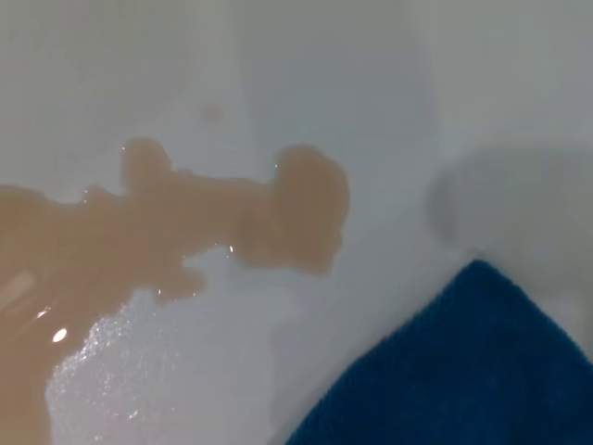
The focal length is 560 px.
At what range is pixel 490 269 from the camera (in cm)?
22.7

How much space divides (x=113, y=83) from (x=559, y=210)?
18.6cm

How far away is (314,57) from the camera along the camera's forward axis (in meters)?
0.226

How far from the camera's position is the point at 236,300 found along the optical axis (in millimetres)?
220

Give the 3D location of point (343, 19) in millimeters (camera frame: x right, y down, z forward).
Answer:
(16, -82, 228)

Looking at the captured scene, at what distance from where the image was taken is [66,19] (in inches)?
8.58

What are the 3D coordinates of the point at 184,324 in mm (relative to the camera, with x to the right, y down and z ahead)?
(-46, 39, 218)

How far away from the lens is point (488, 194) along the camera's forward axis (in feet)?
0.755

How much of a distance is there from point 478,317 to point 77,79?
0.596 ft

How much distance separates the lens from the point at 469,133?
0.757 ft

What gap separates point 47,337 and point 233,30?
0.139m

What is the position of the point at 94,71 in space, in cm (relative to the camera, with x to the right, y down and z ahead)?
(-8.1, -5.9, 21.8)

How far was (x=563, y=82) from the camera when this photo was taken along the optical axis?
9.27 inches

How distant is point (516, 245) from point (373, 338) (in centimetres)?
7.0

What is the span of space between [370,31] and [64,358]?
175mm

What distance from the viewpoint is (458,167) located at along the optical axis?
23.0 centimetres

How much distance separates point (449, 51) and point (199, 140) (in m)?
0.108

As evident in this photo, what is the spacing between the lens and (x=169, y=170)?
220mm
